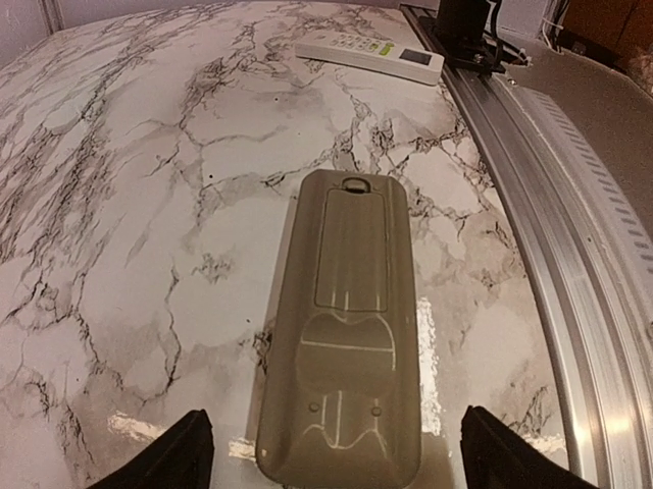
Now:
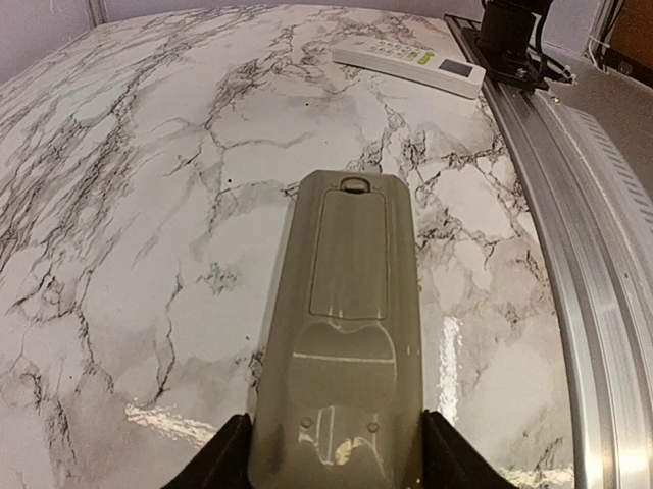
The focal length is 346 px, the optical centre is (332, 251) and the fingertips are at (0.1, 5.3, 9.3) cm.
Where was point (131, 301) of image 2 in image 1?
[129, 298]
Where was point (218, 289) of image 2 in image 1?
[214, 278]
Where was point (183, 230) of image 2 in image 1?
[171, 226]
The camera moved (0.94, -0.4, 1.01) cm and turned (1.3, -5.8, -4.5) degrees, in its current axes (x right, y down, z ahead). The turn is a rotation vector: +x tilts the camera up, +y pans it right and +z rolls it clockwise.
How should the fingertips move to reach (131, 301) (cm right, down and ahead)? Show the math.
In image 1: (129, 298)
Lens distortion: large, but it has little effect on this depth
Without the rotation = (129, 298) rotated by (-1.3, 5.8, 4.5) degrees = (170, 289)
Disparity in x = 170 − 131 = 39 px
Pixels from centre = 170 − 332 = -162 px
Depth = (focal length × move right − pixels from centre × move ahead) ÷ disparity = (346 × 0.94 − (-162) × 1.01) ÷ 39 = (325.24 − (-163.62)) ÷ 39 = 488.86 ÷ 39 = 12.5 cm
Right of the camera ≈ -8.3 cm
Down from the camera ≈ 2.0 cm
From the fingertips = (right, down, depth) − fingertips = (-8.3, 2.0, 12.5) − (0.1, 5.3, 9.3) = (-8.4, -3.3, 3.2) cm
Between the fingers? no
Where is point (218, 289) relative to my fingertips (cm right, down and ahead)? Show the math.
In image 1: (214, 278)
Lens distortion: small
Without the rotation = (214, 278) rotated by (-1.3, 5.8, 4.5) degrees = (250, 277)
Disparity in x = 250 − 218 = 32 px
Pixels from centre = 250 − 332 = -82 px
Depth = (focal length × move right − pixels from centre × move ahead) ÷ disparity = (346 × 0.94 − (-82) × 1.01) ÷ 32 = (325.24 − (-82.82)) ÷ 32 = 408.06 ÷ 32 = 12.8 cm
Right of the camera ≈ -4.4 cm
Down from the camera ≈ 1.5 cm
From the fingertips = (right, down, depth) − fingertips = (-4.4, 1.5, 12.8) − (0.1, 5.3, 9.3) = (-4.5, -3.8, 3.5) cm
Between the fingers? no
